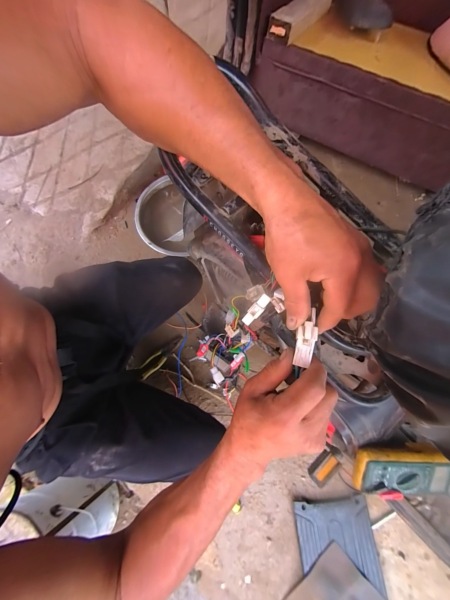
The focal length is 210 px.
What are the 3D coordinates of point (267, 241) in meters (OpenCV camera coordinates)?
(0.040, -0.054, 0.202)

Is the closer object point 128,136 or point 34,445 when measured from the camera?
point 34,445

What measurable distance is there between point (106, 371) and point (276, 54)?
3.961 ft

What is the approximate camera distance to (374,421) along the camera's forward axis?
15.71 inches

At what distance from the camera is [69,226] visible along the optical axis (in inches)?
37.82

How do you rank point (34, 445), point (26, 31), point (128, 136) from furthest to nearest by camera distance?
1. point (128, 136)
2. point (34, 445)
3. point (26, 31)

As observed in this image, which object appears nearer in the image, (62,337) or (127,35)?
(127,35)

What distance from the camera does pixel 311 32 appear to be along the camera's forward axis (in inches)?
32.14

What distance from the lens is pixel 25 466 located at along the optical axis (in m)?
0.386

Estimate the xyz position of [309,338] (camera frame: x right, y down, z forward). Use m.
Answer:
(0.085, 0.039, 0.215)

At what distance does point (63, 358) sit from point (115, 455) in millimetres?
225

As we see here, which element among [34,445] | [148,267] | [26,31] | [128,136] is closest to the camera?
[26,31]

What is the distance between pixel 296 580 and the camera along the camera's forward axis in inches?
23.73

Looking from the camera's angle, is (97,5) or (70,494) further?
(70,494)

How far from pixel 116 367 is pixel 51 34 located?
1.632ft

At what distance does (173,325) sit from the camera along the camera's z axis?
2.669 ft

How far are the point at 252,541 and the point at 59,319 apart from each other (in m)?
0.831

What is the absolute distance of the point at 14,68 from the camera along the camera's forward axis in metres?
0.157

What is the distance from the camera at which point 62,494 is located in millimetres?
612

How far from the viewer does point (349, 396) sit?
1.026ft

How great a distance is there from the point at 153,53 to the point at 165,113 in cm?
3.6

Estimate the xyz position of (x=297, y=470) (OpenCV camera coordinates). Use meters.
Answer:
(0.235, 0.558, 0.676)

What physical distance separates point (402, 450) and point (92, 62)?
725 mm
